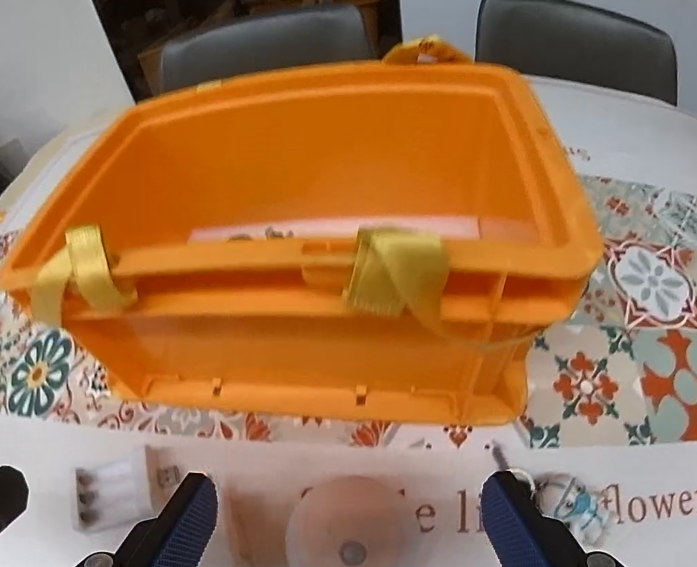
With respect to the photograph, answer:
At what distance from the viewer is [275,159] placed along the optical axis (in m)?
0.314

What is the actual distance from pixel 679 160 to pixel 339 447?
0.564 meters

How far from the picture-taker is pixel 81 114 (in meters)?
1.476

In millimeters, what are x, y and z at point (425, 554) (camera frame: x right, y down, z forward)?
(44, 147, 193)

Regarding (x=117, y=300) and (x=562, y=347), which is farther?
(x=562, y=347)

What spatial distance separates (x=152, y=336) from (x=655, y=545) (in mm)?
333

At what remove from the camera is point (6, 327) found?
0.368 meters

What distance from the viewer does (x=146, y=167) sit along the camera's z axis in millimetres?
303

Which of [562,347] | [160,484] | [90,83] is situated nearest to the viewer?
[160,484]

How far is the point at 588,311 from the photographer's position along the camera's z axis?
0.932 ft

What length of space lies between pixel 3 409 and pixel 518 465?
44.6 centimetres

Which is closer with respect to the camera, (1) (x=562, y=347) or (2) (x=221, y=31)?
(1) (x=562, y=347)

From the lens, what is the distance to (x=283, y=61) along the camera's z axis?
2.101ft

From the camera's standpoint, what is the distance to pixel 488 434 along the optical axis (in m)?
0.235

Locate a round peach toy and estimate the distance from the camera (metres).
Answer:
(345, 546), 0.174 metres

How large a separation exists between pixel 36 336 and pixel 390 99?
396mm

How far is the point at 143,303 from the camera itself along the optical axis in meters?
0.177

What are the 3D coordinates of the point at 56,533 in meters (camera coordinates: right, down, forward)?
(-0.221, 0.171, 0.214)
